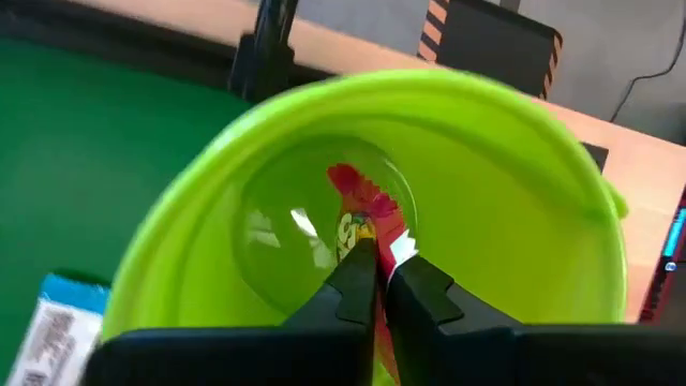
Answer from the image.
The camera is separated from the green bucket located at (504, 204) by 13.6 centimetres.
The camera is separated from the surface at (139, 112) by 16.9 centimetres.
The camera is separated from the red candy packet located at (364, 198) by 11.4 centimetres.
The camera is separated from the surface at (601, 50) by 126.7 centimetres.
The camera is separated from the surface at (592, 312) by 11.7 centimetres.
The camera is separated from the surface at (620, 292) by 11.1 centimetres.
